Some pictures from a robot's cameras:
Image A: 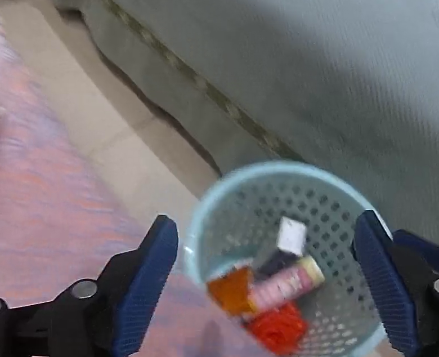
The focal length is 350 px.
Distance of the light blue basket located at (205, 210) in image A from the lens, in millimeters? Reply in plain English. 396 mm or so.
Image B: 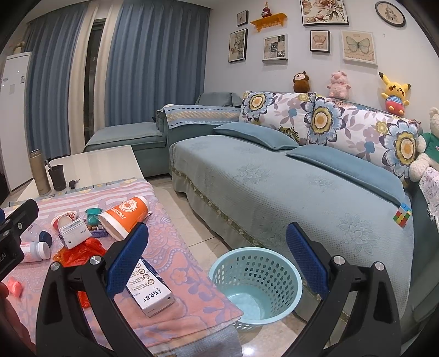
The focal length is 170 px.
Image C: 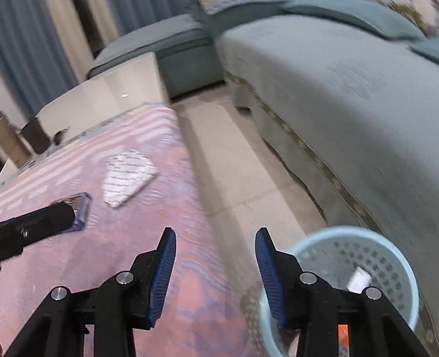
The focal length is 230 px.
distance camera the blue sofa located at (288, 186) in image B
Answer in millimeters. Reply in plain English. 569 mm or so.
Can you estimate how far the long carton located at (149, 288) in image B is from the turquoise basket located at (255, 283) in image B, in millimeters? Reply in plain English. Estimated: 488 mm.
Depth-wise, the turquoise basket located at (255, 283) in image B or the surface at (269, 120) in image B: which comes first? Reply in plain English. The turquoise basket located at (255, 283) in image B sits closer.
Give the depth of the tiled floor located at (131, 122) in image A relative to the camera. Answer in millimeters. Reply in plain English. Roughly 771 mm from the viewpoint.
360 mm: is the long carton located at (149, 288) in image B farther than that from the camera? No.
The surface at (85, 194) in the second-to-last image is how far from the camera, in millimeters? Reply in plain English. It's roughly 455 mm from the lens.
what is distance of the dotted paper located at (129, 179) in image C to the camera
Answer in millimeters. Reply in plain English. That's 318 mm.
